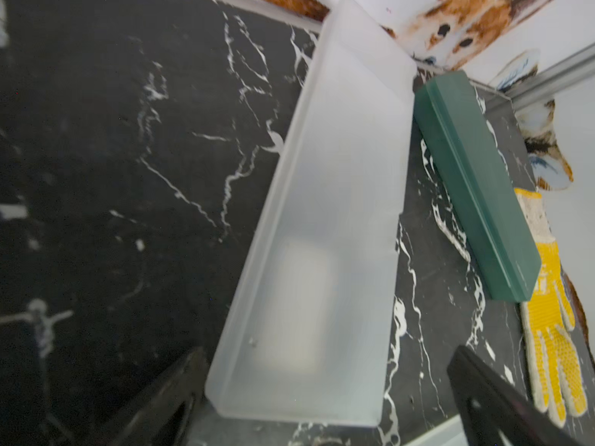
[request] Tell me whether the frosted white pencil case at 317,237 is above or below the gripper axis in the wrist view, and how far. Measure in centimetres. Leave out the unit. Use signs: + is up.
[reply] +1.9
[request] What side-to-side motion aligns the claw with the frosted white pencil case at 317,237? Measure in centimetres. Leave out the unit. Positive means right.
[reply] -0.7
[request] How far is the frosted white pencil case at 317,237 from me, looking through this camera? Measure in centimetres. Leave out the unit.
[reply] 13.1
